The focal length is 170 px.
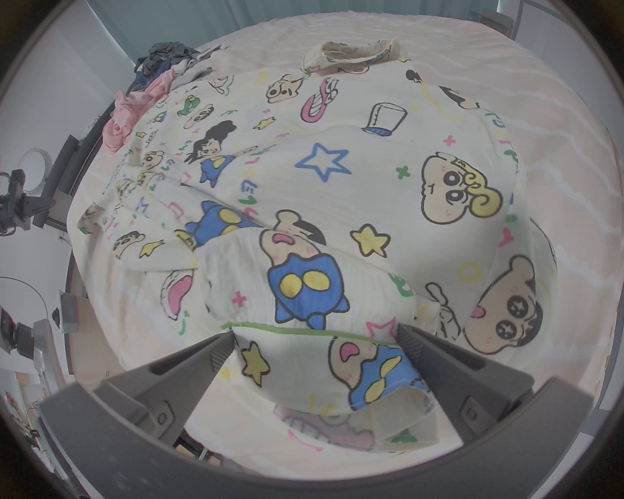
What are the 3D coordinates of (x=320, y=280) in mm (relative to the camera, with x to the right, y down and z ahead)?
(4, 15, 80)

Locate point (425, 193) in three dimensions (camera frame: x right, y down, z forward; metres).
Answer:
(0.054, -0.027, 0.071)

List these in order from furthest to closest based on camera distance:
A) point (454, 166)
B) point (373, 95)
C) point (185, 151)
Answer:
point (185, 151) → point (373, 95) → point (454, 166)

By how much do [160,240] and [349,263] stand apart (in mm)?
133

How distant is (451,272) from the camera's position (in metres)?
0.065

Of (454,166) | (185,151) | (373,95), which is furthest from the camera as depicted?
(185,151)

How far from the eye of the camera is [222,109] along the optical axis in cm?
16.2

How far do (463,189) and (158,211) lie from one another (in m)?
0.194

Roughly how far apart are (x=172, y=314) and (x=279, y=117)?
0.616ft

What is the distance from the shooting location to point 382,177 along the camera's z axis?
7.8cm

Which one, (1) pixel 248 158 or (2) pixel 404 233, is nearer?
(2) pixel 404 233

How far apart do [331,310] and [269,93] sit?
22.2 cm

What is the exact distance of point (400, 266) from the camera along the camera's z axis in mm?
78

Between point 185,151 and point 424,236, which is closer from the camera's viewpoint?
point 424,236

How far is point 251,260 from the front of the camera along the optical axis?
0.084 m

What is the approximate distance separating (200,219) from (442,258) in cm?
12.8

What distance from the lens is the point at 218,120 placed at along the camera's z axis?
157mm

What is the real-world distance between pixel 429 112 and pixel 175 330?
0.237 metres

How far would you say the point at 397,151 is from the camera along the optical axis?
76 mm

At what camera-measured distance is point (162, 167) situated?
14.2 centimetres

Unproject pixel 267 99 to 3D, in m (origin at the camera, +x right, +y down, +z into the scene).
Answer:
(-0.049, -0.165, 0.150)

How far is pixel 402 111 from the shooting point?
8.6 centimetres

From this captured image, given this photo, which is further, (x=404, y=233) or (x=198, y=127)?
(x=198, y=127)
